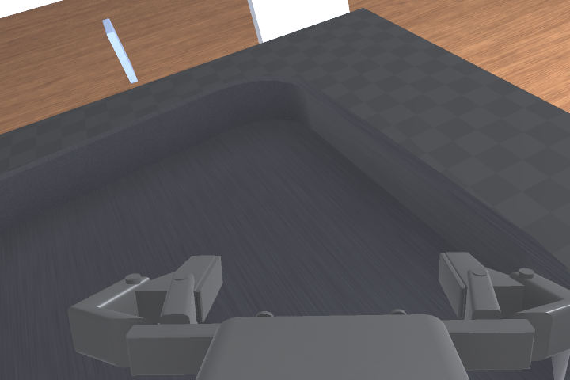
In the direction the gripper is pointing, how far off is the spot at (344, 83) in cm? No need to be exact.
25
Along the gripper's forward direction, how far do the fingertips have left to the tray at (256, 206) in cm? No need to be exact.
12
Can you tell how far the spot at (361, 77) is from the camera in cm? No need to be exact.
39
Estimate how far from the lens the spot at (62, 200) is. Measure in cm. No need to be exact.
31
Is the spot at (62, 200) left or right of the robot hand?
left
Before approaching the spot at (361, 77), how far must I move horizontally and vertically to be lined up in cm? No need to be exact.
3 right, then 6 up
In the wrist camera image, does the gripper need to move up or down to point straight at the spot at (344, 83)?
up
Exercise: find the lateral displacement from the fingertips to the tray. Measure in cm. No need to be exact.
5 left
